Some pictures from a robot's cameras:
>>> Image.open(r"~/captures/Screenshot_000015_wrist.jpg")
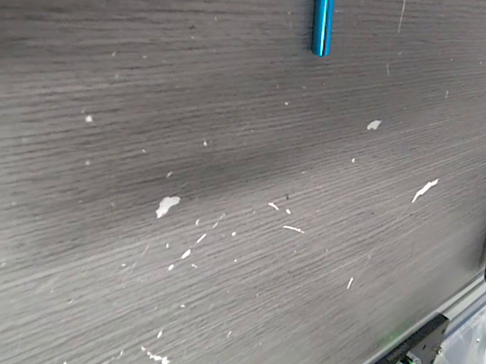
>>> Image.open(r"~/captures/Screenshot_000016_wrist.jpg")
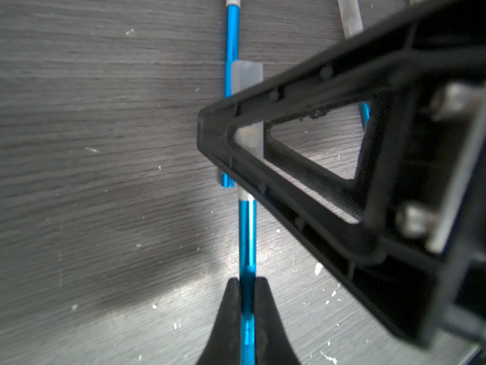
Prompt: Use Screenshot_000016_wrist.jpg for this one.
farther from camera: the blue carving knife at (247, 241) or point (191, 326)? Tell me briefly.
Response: Comparing point (191, 326) and the blue carving knife at (247, 241), the more distant object is point (191, 326).

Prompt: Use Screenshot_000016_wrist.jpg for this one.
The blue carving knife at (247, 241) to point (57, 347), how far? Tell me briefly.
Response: The Euclidean distance from the blue carving knife at (247, 241) to point (57, 347) measures 99 mm.

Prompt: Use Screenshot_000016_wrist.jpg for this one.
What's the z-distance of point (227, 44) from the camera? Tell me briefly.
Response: The distance from the camera to point (227, 44) is 112 mm.

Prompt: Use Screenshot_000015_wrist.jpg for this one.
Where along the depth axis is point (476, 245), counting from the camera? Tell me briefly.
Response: Measured from the camera, point (476, 245) is 502 mm away.

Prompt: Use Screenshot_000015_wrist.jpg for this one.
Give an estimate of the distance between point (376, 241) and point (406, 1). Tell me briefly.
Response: The vector from point (376, 241) to point (406, 1) has a length of 153 mm.

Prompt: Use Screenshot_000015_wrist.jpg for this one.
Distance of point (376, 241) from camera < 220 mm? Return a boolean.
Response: false

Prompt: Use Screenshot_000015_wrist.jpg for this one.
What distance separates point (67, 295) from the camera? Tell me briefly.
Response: From the lens, point (67, 295) is about 170 mm away.

